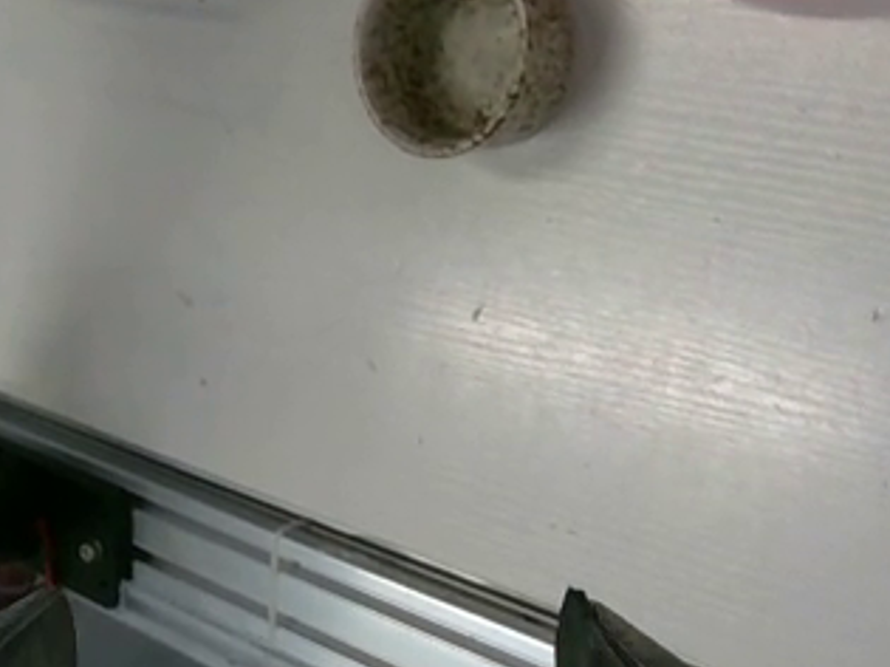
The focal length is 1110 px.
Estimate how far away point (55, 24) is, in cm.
55.0
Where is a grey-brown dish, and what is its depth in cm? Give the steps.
Location: (461, 24)
Edges: (357, 45), (572, 45)
Size in the image = 572 - 357 = 215 px
Real size: about 7.6 cm
Depth = focal length * real size / size in the image = 1110 * 7.6 / 215 = 39.2 cm
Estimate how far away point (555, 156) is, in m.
0.401
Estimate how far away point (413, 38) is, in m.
0.409
